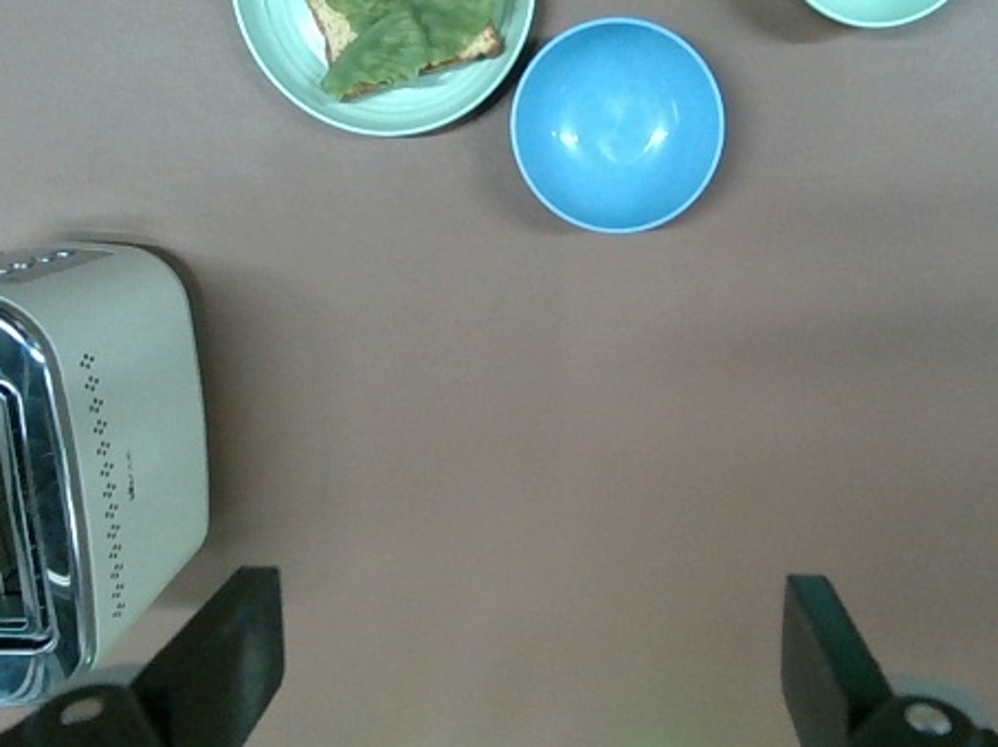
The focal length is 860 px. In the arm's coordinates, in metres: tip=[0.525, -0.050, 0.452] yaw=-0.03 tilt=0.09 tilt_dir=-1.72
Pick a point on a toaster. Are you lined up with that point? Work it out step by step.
Toaster: at (40, 394)
Spot straight below the gripper: (579, 271)
Gap right in the picture ≈ -0.286 m
Gap up in the picture ≈ -0.034 m
Picture right, in the arm's axes = (cos(yaw), sin(yaw)) = (cos(-0.03), sin(-0.03)) = (1.000, -0.030)
Picture up, in the arm's axes = (-sin(yaw), cos(yaw)) = (0.030, 1.000)
Move = gap right × picture right + gap up × picture up = -0.286 × (1.000, -0.030) + (-0.034) × (0.030, 1.000) = (-0.287, -0.025) m
Target = tip + move = (0.525, -0.050) + (-0.287, -0.025) = (0.238, -0.075) m
Distance to move = √((-0.287)² + (-0.025)²) = 0.288 m
Lined up (within 0.02 m)? 0.288 ≥ 0.02, so no
